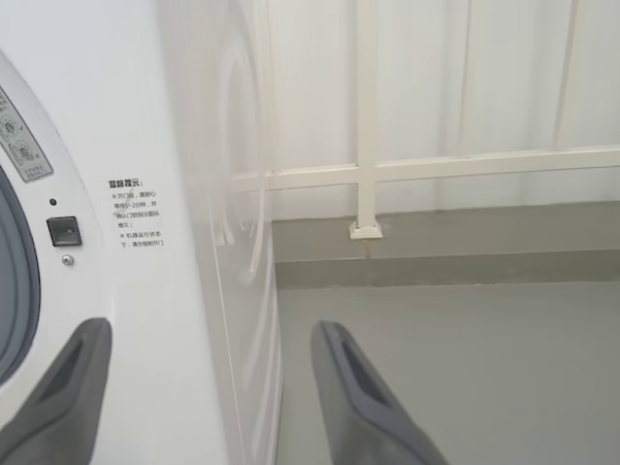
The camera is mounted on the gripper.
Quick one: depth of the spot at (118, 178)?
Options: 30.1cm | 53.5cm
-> 30.1cm
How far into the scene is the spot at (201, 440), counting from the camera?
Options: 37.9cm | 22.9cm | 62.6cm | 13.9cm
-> 37.9cm
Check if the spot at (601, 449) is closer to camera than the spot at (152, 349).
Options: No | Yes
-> No
